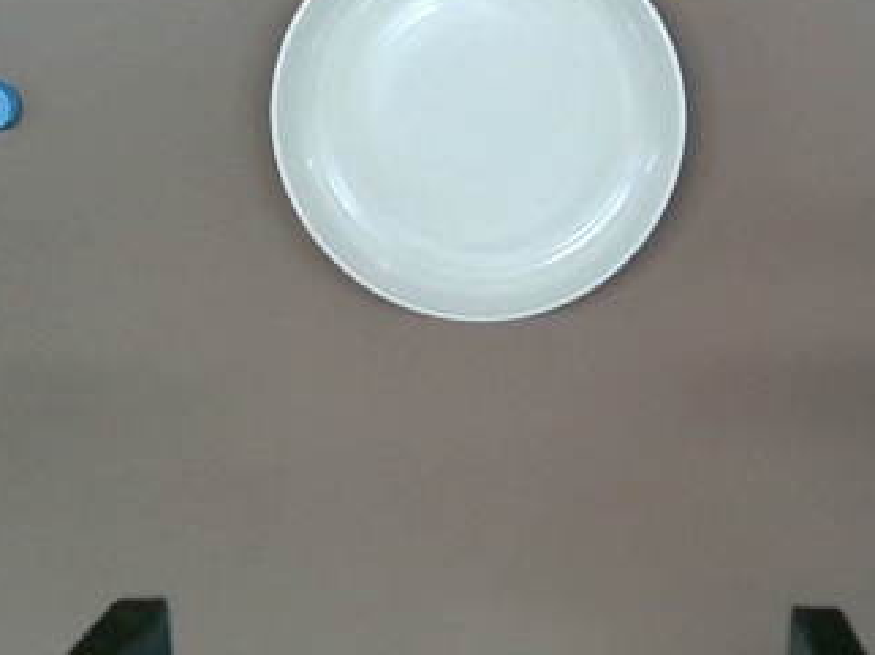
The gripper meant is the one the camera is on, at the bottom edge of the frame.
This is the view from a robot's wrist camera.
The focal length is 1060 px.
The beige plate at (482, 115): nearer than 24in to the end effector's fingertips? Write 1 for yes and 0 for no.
1
